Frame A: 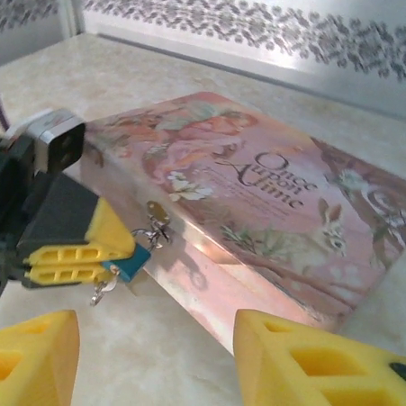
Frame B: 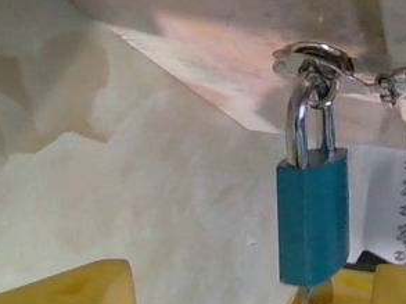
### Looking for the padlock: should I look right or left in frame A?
left

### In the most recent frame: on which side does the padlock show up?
right

